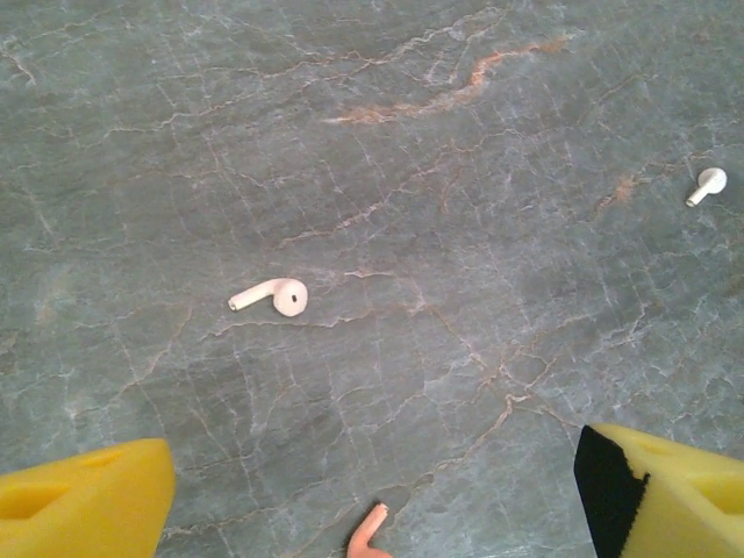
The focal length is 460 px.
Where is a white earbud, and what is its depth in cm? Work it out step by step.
Pixel: (291, 293)
Endpoints: (242, 292), (306, 299)
Span in pixels = sqrt((306 - 242)^2 + (299 - 292)^2) = 64 px
Actual span: about 2.8 cm
Distance from the camera = focal length * actual span / span in pixels = 460 * 2.8 / 64 = 20.1 cm
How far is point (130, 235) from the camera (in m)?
0.193
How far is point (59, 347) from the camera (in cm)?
17.8
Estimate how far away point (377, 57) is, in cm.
24.5
